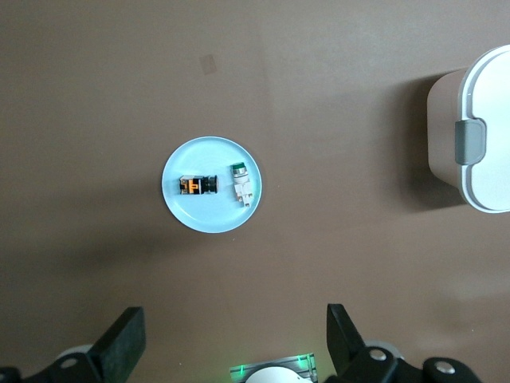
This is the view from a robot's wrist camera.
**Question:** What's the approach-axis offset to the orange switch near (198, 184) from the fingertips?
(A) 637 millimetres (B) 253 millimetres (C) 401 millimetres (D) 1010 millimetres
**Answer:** C

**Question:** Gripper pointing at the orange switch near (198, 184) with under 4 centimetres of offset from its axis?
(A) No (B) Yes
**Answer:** A

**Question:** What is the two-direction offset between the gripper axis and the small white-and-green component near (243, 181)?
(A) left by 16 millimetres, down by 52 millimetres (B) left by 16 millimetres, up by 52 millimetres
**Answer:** B

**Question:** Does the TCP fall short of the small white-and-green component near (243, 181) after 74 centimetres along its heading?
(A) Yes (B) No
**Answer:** B

